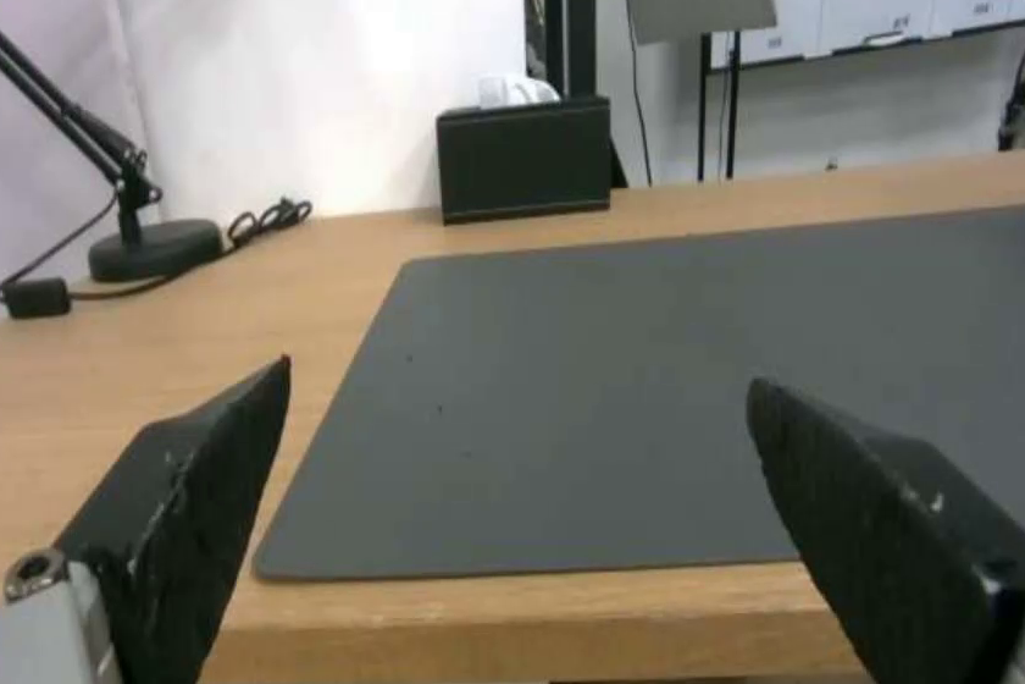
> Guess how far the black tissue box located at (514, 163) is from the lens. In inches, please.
Approximately 27.5 inches.
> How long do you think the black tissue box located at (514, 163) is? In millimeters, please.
Looks like 199 millimeters.
